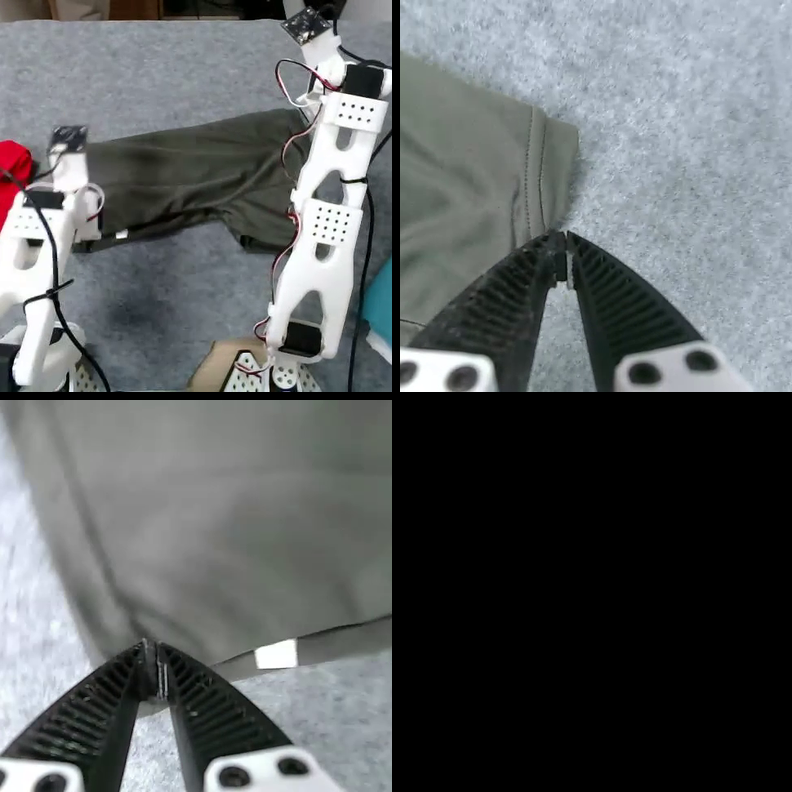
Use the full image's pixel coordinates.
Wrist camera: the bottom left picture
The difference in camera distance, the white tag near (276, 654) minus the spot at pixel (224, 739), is seven centimetres.
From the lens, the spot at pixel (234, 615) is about fourteen centimetres away.
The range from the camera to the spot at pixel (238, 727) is nine centimetres.
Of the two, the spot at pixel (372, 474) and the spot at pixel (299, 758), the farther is the spot at pixel (372, 474).
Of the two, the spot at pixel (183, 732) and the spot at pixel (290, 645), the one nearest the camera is the spot at pixel (183, 732).
